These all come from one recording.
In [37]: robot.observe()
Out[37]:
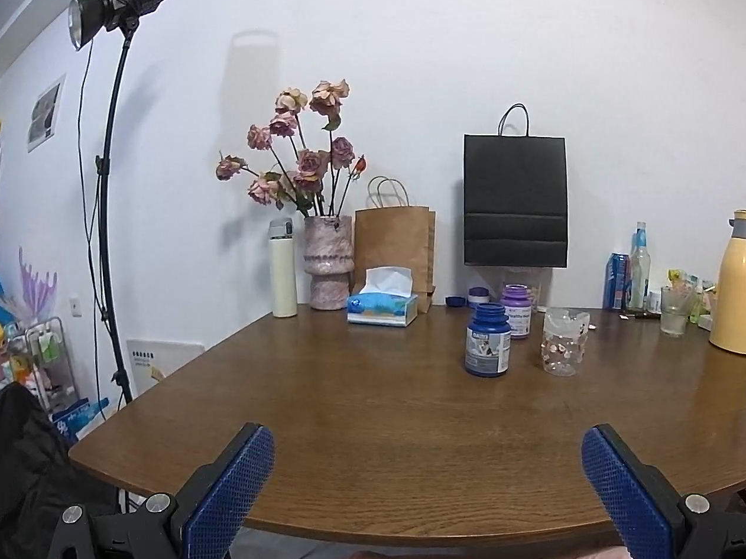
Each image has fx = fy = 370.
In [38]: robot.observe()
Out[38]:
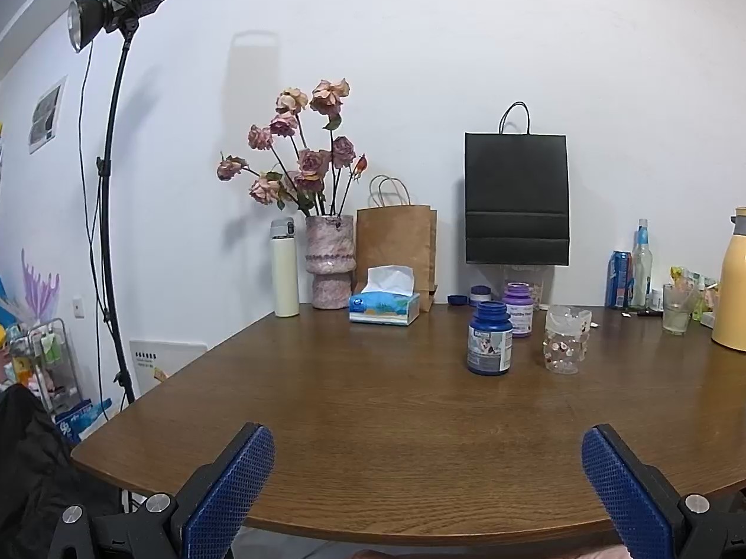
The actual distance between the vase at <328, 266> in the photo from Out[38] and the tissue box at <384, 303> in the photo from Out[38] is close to 210 mm.
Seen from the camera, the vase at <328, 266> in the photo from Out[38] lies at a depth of 858 mm.
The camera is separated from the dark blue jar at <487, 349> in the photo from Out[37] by 494 mm.
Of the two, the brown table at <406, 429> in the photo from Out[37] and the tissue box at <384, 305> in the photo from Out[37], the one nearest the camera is the brown table.
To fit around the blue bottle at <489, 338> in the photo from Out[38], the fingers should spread 62 mm.
